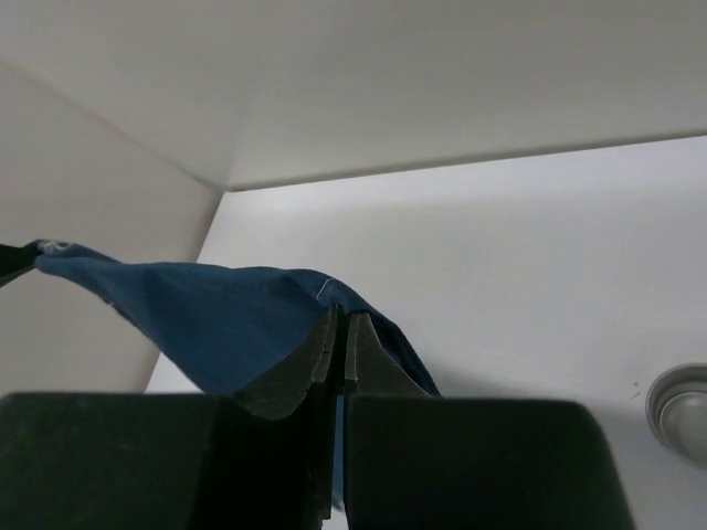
- the depth at the point at (x=138, y=93)?
- 0.675 m
- The point at (x=362, y=265) from the point at (x=410, y=29), distance?
- 0.333 m
- What's the distance to the point at (x=410, y=29) from the camera position?
- 0.439 m
- farther from camera: the point at (x=53, y=287) or the point at (x=597, y=231)?
- the point at (x=53, y=287)
